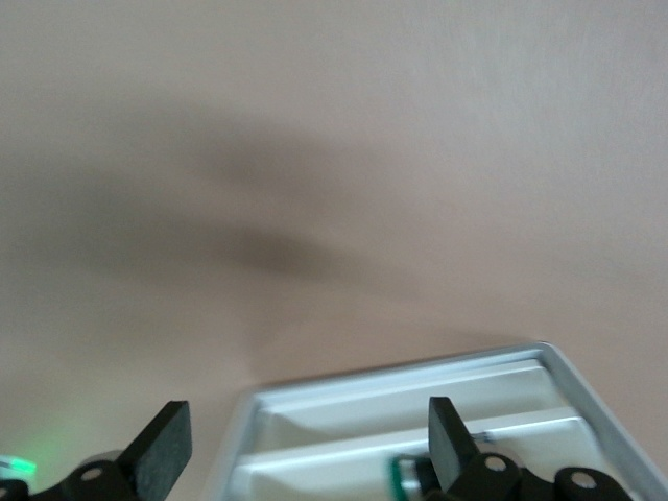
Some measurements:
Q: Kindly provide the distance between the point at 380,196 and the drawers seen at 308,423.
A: 8 inches
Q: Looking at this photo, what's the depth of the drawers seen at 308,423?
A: 15 inches
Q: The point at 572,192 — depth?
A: 12 inches
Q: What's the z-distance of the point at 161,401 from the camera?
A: 16 inches
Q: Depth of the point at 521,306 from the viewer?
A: 14 inches
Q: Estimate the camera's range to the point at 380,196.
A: 13 inches
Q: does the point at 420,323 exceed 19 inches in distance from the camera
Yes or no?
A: no
